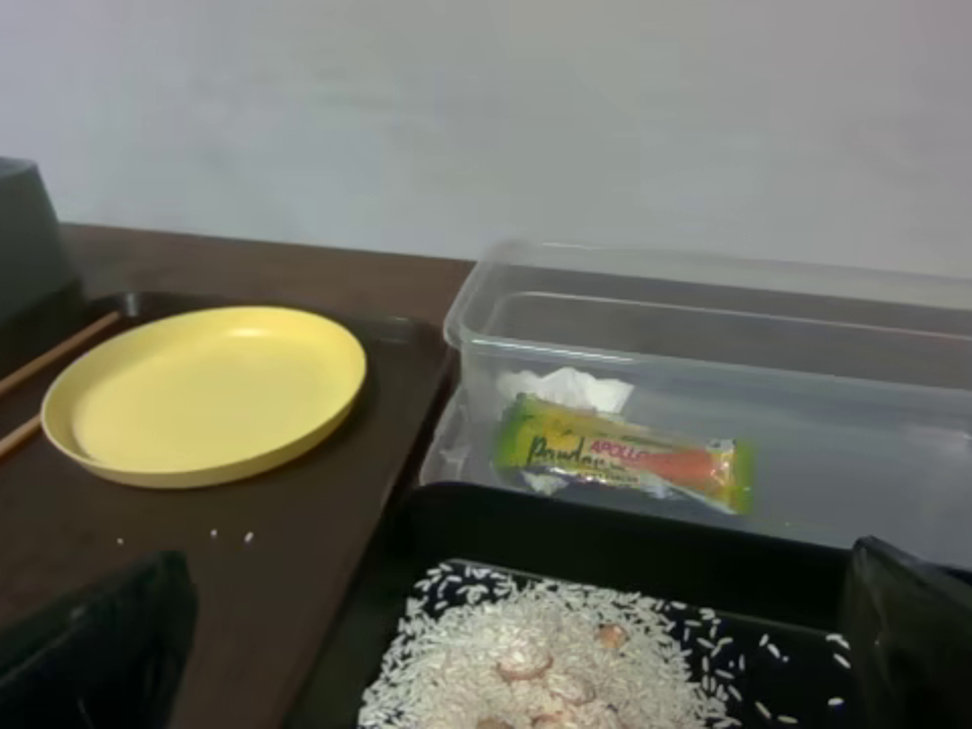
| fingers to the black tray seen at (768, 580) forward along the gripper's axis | 0.14 metres. |
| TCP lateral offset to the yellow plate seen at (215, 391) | Left 0.19 metres. |
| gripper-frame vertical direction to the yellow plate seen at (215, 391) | Down. |
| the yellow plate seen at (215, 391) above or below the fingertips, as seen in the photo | Above. |
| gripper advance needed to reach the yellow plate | 0.30 metres. |
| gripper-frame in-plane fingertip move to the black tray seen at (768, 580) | Right 0.11 metres; down 0.13 metres. |
